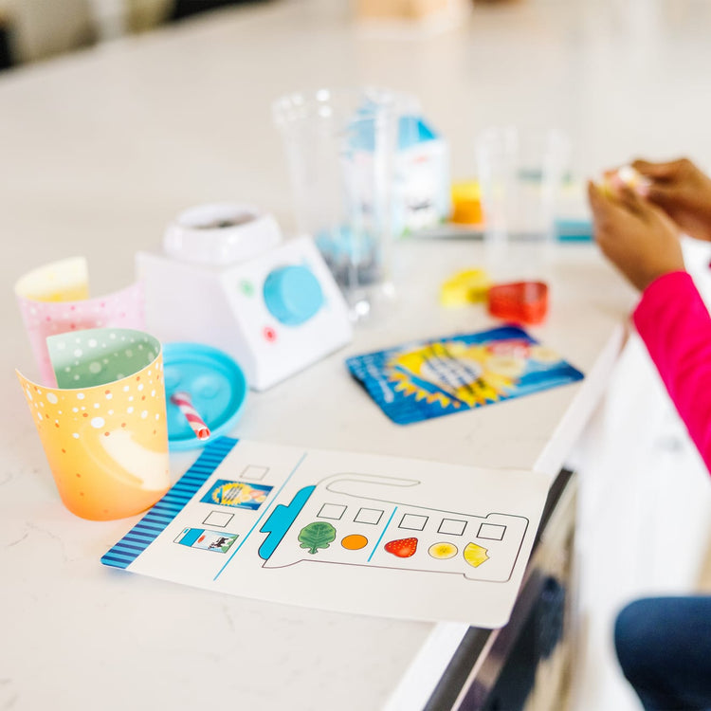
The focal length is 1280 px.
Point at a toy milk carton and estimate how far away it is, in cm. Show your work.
Location: (420, 177)
Opposite edges: (420, 117), (421, 228)
Apparent size = sqrt((421 - 420)^2 + (228 - 117)^2) = 111 px
Real size ≈ 8.2 cm
Distance from the camera = focal length * real size / apparent size = 1280 * 8.2 / 111 = 94.6 cm
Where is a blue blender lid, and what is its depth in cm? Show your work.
Location: (203, 391)
Opposite edges: (200, 343), (203, 446)
Apparent size = sqrt((203 - 200)^2 + (446 - 343)^2) = 103 px
Real size ≈ 6.0 cm
Distance from the camera = focal length * real size / apparent size = 1280 * 6.0 / 103 = 74.6 cm
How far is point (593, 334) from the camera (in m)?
0.83
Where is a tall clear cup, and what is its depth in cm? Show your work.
Location: (345, 182)
Opposite edges: (330, 89), (366, 315)
Apparent size = sqrt((366 - 330)^2 + (315 - 89)^2) = 229 px
Real size ≈ 15.3 cm
Distance from the camera = focal length * real size / apparent size = 1280 * 15.3 / 229 = 85.5 cm
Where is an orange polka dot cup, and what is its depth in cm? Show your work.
Location: (104, 421)
Opposite edges: (95, 330), (114, 518)
Apparent size = sqrt((114 - 95)^2 + (518 - 330)^2) = 189 px
Real size ≈ 9.9 cm
Distance from the camera = focal length * real size / apparent size = 1280 * 9.9 / 189 = 67.0 cm
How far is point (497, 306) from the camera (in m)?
0.85
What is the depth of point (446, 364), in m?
0.80
